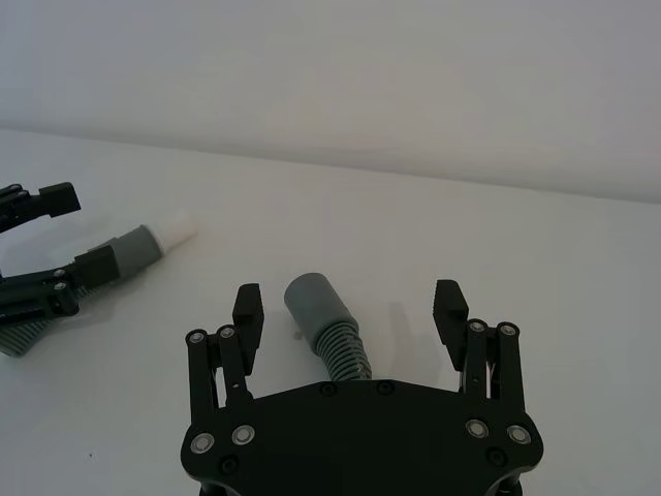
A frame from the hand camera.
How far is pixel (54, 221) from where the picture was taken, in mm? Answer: Roughly 308 mm from the viewpoint.
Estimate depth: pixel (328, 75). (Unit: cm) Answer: 31.5 cm from the camera.
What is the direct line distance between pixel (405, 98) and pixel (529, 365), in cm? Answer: roughly 20.8 cm
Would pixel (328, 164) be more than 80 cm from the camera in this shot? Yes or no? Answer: no
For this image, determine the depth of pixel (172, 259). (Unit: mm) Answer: 271 mm.
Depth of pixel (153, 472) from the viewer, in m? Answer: Estimated at 0.181 m.
